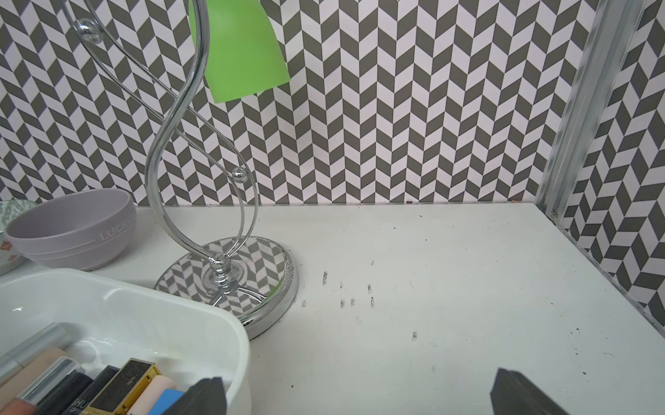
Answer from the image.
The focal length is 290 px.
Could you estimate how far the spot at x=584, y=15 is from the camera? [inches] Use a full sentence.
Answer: The camera is separated from the spot at x=584, y=15 by 14.9 inches.
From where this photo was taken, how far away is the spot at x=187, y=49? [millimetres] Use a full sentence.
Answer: From the viewpoint of this photo, the spot at x=187, y=49 is 421 millimetres away.
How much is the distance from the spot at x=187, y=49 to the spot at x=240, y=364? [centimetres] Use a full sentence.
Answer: The segment joining the spot at x=187, y=49 and the spot at x=240, y=364 has a length of 41.5 centimetres.
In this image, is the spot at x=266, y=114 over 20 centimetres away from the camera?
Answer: yes
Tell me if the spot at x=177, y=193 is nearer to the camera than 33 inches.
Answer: yes
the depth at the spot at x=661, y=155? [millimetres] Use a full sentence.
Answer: The spot at x=661, y=155 appears at a camera distance of 318 millimetres.
